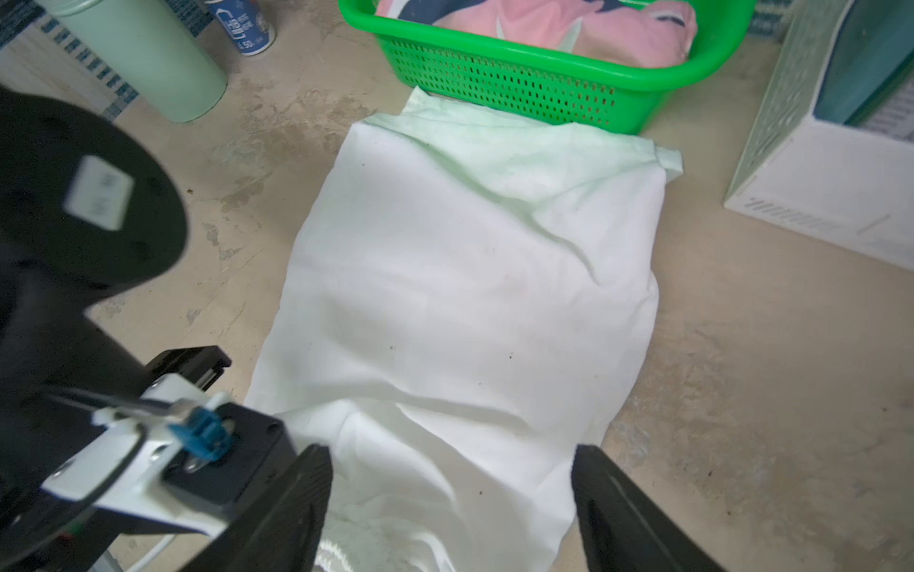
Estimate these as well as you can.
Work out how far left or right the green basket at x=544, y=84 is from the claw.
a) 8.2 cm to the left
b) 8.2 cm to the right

b)

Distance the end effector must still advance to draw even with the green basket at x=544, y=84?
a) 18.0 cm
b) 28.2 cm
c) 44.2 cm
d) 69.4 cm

b)

